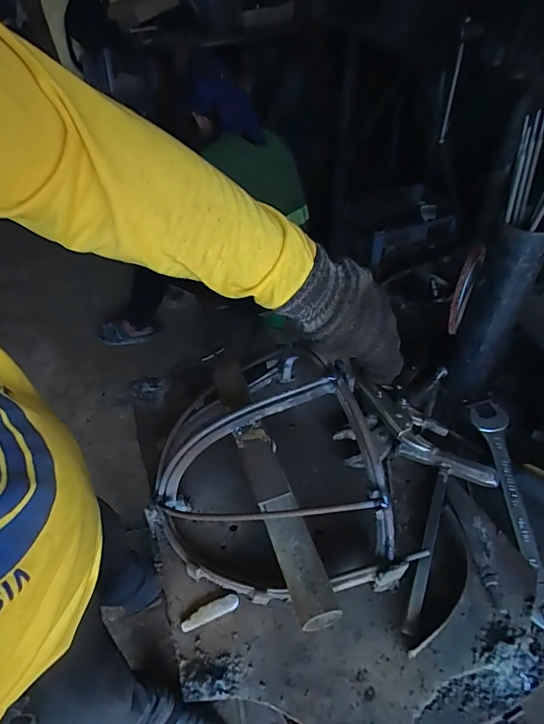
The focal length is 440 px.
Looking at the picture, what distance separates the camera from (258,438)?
356 millimetres

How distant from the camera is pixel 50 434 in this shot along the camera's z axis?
0.337 meters

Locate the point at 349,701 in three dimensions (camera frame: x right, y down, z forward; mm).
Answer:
(55, 244, 307)

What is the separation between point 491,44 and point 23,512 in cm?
120.9

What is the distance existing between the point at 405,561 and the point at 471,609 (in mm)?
74

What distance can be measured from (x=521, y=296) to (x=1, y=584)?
48.9 centimetres

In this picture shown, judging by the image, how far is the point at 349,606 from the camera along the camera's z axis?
1.158 feet

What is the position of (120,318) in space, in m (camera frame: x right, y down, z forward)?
(-0.620, -0.176, 1.813)

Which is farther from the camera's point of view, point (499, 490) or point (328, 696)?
point (499, 490)

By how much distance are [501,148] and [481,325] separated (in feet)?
3.646

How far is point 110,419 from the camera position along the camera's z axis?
151.2 cm

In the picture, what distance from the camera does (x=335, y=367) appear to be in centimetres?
37.7

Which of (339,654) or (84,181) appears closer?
(84,181)

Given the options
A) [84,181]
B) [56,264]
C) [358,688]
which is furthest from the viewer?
[56,264]

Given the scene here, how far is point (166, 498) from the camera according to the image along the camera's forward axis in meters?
0.394

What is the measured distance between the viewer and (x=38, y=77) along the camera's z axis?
252mm

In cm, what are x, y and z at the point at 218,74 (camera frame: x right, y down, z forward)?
(-16.4, -86.8, 139.6)

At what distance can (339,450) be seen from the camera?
0.468 meters

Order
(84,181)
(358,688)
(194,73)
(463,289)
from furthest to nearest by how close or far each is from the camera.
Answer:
(194,73), (463,289), (358,688), (84,181)

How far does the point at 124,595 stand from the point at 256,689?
74.5 centimetres

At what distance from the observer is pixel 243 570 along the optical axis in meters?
0.364

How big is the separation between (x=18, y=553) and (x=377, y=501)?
0.249 metres

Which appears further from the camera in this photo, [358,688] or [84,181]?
[358,688]
